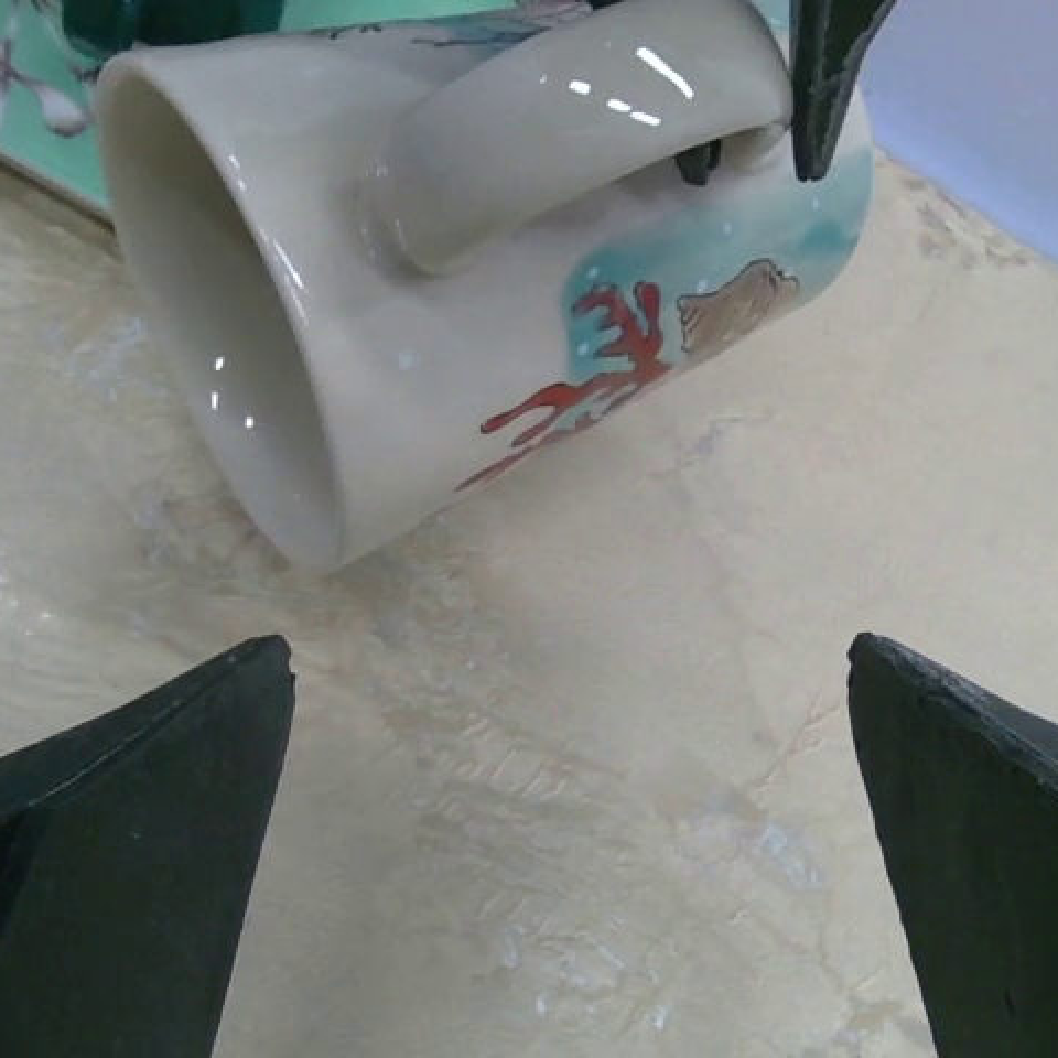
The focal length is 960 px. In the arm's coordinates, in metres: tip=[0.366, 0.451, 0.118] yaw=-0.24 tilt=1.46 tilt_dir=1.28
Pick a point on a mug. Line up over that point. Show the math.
Mug: pixel (437, 265)
Spot straight below the gripper: (411, 881)
Gap right in the picture: about -0.034 m (measured parallel to the ground, though from here the point appears right of the landing spot)
Gap up in the picture: about 0.040 m
Picture right, in the arm's axes = (cos(yaw), sin(yaw)) = (cos(-0.24), sin(-0.24)) = (0.971, -0.238)
Picture up, in the arm's axes = (-sin(yaw), cos(yaw)) = (0.238, 0.971)
Move = gap right * picture right + gap up * picture up = -0.034 * (0.971, -0.238) + 0.040 * (0.238, 0.971) = (-0.023, 0.047) m
Target = tip + move = (0.366, 0.451) + (-0.023, 0.047) = (0.343, 0.498) m
Length of the move = sqrt((-0.023)^2 + 0.047^2) = 0.052 m
Lined up before the move (within 0.02 m)? 0.052 >= 0.02, so no
